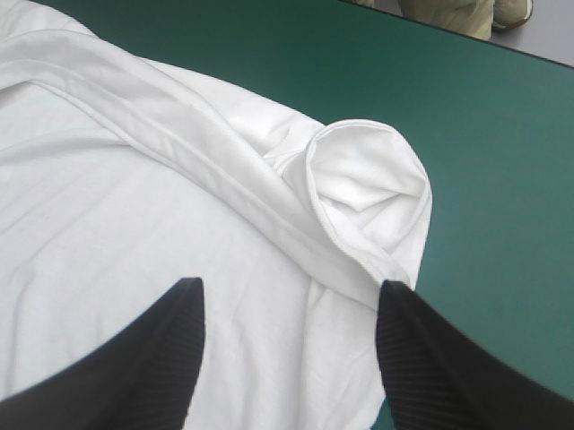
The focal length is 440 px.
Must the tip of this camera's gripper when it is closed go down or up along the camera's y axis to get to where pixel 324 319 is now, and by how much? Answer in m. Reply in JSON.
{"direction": "down", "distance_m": 0.049}

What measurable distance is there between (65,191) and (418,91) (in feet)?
0.972

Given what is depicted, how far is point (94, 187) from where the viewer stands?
1.214ft

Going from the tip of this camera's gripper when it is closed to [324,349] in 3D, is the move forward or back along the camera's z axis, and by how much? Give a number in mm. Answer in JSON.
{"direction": "forward", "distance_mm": 159}

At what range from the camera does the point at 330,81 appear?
35.1 cm

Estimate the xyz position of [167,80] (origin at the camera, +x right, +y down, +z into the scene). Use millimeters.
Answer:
(-96, -93, 361)

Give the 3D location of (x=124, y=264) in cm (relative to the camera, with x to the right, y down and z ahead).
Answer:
(-12.2, 5.3, 33.6)

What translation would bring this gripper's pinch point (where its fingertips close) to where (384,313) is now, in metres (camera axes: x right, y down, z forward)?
(0.024, -0.002, -0.009)

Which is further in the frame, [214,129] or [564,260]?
[214,129]

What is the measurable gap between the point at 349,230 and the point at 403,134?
91 millimetres

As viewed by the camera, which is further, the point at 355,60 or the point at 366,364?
the point at 355,60

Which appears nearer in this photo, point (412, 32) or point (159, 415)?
point (159, 415)

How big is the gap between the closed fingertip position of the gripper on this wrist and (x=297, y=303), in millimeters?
178

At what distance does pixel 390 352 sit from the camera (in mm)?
108

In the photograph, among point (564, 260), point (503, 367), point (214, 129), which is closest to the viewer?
point (503, 367)

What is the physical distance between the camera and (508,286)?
0.271m

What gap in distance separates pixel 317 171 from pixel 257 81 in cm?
11.1

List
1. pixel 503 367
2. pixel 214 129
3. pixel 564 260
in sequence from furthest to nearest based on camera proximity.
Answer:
pixel 214 129 > pixel 564 260 > pixel 503 367

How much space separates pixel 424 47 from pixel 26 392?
341 mm

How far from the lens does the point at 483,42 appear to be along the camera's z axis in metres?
0.332

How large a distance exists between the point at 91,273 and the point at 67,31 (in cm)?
21.9

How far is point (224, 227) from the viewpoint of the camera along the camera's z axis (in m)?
0.328

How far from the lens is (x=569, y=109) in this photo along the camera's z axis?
29.9cm

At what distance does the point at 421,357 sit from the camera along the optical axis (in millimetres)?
89

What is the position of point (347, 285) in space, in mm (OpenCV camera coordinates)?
(39, 58, 282)

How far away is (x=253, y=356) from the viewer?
289 mm

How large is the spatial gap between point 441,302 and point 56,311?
275 mm
